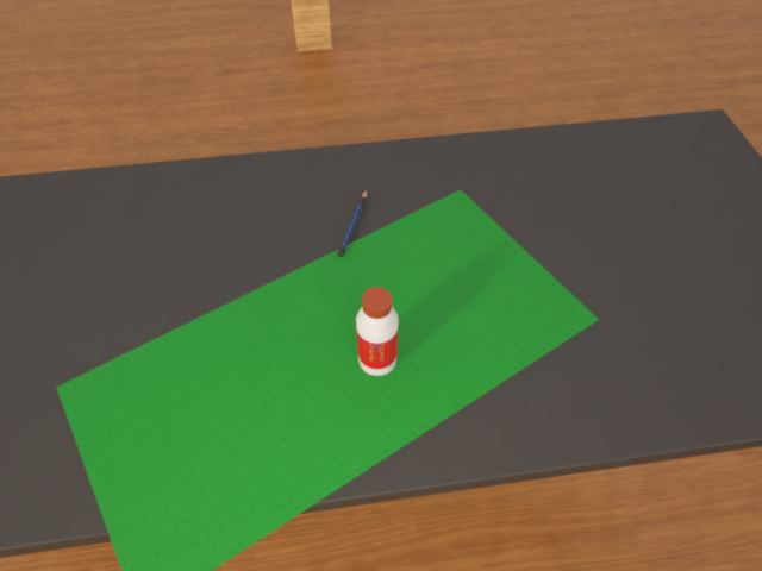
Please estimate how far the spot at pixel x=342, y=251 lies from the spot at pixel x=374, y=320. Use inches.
7.8 inches
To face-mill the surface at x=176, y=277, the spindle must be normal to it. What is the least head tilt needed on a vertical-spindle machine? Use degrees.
0°
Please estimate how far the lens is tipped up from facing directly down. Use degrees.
37°
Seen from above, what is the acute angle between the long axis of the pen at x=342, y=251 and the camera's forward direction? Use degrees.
15°
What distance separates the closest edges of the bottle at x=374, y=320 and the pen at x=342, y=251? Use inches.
5.4 inches
